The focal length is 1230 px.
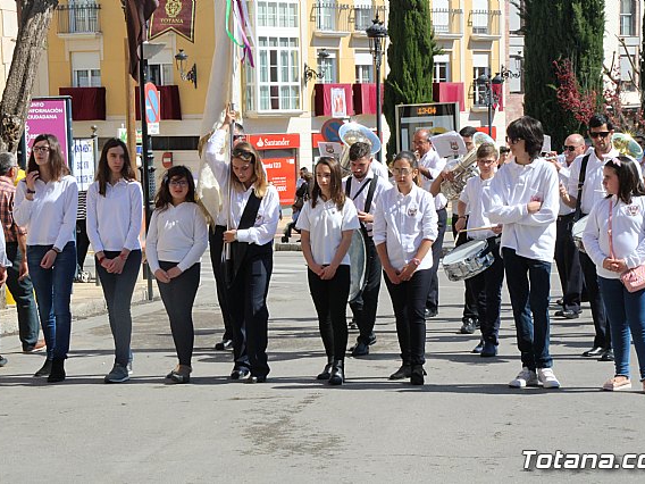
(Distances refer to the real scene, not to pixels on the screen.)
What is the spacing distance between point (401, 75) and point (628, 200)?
36.3 m

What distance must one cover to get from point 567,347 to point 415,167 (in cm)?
254

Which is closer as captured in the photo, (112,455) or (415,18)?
(112,455)

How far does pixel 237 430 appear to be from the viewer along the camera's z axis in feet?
26.4

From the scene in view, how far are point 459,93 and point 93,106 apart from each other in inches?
617

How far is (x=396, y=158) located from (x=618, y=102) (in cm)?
2649

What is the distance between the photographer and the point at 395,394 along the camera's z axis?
918 cm

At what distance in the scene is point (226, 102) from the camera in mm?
10466

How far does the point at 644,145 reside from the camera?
2198cm

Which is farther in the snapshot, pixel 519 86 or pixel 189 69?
pixel 519 86

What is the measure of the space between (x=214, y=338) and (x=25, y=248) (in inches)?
95.4

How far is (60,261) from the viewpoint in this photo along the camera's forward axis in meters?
10.2

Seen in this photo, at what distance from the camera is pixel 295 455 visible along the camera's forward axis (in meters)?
7.34

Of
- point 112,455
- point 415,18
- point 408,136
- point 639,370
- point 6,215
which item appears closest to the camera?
point 112,455

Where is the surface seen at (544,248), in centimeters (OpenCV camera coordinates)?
(169, 5, 934)

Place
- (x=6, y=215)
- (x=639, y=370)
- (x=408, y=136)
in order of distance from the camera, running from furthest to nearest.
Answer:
(x=408, y=136), (x=6, y=215), (x=639, y=370)

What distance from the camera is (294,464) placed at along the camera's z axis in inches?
280

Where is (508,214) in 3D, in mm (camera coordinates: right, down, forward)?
(1398, -210, 9265)

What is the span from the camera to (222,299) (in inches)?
453

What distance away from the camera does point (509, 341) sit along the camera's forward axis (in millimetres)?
11778

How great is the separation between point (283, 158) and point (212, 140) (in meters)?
38.4

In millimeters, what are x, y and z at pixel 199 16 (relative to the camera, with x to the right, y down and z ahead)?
(-4693, -8586, 46938)

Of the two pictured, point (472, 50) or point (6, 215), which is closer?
point (6, 215)
